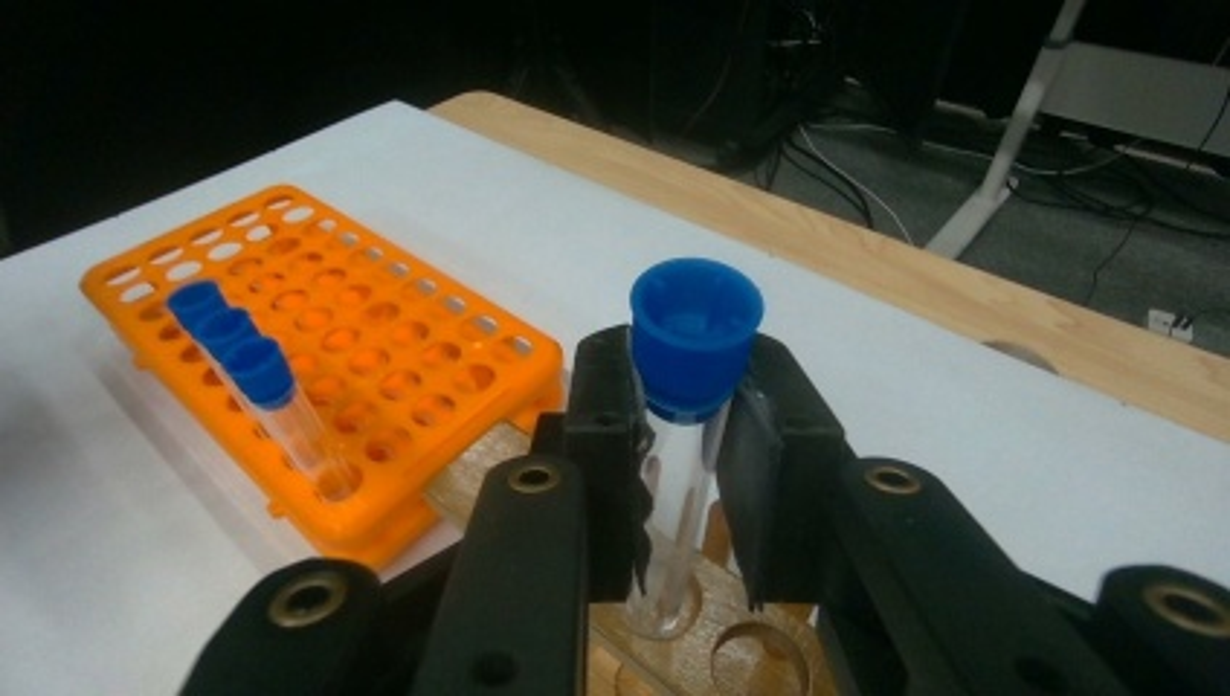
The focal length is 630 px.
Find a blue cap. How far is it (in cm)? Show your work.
Position in the image: (697, 305)
Endpoints: (696, 259), (696, 419)
Size in pixels = 419 - 259 = 160 px
Real size ≈ 2.1 cm
Distance from the camera = focal length * real size / size in pixels = 630 * 2.1 / 160 = 8.3 cm
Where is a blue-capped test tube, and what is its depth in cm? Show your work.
Position in the image: (253, 361)
Endpoints: (270, 434), (311, 408)
Size in pixels = sqrt((311 - 270)^2 + (434 - 408)^2) = 49 px
Real size ≈ 1.5 cm
Distance from the camera = focal length * real size / size in pixels = 630 * 1.5 / 49 = 19.3 cm
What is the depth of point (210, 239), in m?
0.36
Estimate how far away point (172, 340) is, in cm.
28.9
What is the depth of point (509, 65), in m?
1.55
